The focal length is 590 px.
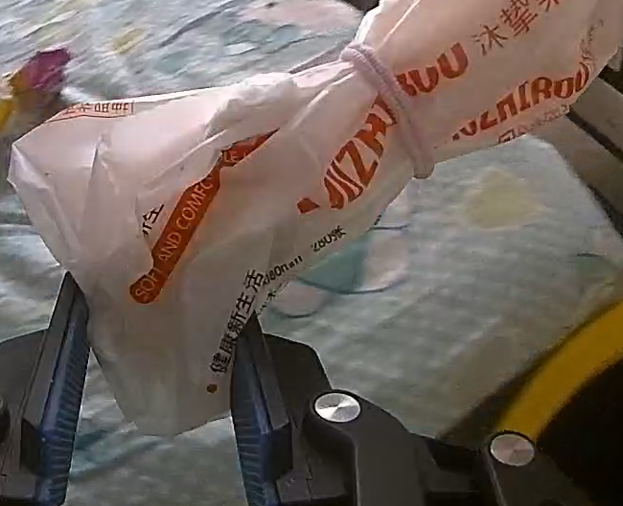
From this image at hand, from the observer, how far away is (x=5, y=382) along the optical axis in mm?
79

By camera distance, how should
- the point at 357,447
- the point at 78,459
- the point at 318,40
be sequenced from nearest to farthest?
the point at 357,447, the point at 78,459, the point at 318,40

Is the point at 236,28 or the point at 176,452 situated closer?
the point at 176,452

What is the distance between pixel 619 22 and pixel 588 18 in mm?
11

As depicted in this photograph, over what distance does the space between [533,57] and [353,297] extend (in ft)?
0.39

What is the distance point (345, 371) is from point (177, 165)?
0.377 feet

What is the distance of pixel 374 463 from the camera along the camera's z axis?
74mm

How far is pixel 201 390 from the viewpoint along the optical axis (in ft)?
0.37

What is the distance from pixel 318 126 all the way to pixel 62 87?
0.25 m

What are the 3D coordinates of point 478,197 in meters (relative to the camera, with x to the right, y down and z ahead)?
(0.069, -0.020, 0.235)

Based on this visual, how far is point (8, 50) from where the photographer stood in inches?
13.38

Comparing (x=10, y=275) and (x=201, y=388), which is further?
(x=10, y=275)

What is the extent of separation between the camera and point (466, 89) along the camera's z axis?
0.11 meters

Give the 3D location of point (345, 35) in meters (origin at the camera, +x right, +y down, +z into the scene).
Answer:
(0.022, -0.117, 0.309)

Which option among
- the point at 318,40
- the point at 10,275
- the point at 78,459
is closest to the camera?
the point at 78,459

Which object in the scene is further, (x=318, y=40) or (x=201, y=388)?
(x=318, y=40)

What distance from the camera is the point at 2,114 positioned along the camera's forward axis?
266 mm

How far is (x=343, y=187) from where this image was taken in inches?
4.21

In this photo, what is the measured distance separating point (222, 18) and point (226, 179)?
0.911ft

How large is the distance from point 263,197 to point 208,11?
29.0cm

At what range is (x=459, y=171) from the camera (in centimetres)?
24.5

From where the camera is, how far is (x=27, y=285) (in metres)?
0.21

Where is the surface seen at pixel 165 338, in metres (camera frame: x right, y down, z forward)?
(-0.026, 0.016, 0.106)
